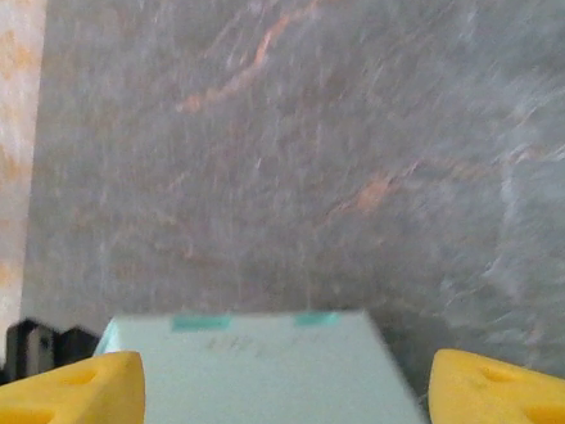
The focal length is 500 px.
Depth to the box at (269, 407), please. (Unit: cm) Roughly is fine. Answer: Approx. 14 cm
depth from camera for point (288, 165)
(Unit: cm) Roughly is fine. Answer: Approx. 26 cm
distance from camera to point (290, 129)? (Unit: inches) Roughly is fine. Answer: Approx. 10 in
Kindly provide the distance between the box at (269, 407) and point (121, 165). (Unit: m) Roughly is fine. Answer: Approx. 0.33 m
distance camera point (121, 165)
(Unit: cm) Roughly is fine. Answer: Approx. 42 cm
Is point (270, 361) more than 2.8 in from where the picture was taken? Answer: Yes
